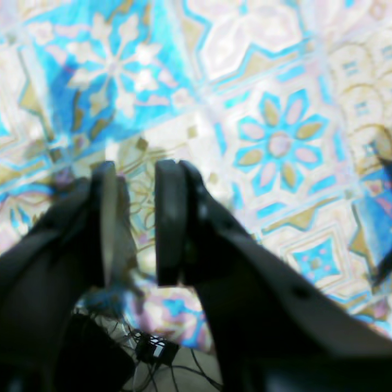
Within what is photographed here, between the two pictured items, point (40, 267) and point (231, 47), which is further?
point (231, 47)

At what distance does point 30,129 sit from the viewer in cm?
17.5

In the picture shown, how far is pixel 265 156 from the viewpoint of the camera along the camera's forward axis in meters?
0.21

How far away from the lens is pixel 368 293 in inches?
9.42

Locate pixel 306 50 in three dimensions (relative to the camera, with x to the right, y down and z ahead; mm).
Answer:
(71, -96, 210)

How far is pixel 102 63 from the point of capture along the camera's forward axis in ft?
0.60

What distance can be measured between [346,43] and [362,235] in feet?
0.43

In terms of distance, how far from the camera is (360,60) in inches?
8.63

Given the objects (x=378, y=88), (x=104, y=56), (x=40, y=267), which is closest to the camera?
(x=40, y=267)

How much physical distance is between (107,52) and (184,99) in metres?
0.06

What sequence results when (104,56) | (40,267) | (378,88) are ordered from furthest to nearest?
1. (378,88)
2. (104,56)
3. (40,267)

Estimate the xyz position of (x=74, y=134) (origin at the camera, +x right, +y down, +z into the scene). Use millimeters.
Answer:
(-79, -40, 182)

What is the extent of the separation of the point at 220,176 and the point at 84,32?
0.419 ft

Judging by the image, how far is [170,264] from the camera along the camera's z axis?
97mm

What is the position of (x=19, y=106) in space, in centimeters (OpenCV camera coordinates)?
(-11.2, -5.7, 17.3)

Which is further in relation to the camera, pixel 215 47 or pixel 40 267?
pixel 215 47

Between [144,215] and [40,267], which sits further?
[144,215]

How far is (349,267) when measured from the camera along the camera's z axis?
0.23 metres

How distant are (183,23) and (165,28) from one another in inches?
0.49

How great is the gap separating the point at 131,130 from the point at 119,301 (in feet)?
0.38

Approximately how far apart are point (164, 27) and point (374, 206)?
19.1 cm

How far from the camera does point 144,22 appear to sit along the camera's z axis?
0.19m

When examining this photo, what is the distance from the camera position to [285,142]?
213 millimetres
